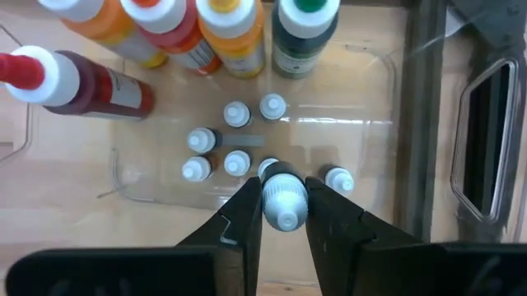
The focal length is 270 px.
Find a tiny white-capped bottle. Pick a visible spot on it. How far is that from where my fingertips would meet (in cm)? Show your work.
Where the fingertips would meet: pixel (287, 193), depth ≈ 10.9 cm
Tiny white-capped bottle: pixel (273, 106), depth ≈ 17.2 cm
Ahead = object depth - fingertip depth = 17.2 - 10.9 = 6.3 cm
Right of the fingertips ≈ -0.3 cm
Down from the fingertips ≈ -4.5 cm
Distance = sqrt(ahead^2 + right^2 + down^2) = sqrt(6.3^2 + (-0.3)^2 + (-4.5)^2) = 7.7 cm
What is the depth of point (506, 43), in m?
0.195
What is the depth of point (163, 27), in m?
0.126
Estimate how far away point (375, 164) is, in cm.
22.0
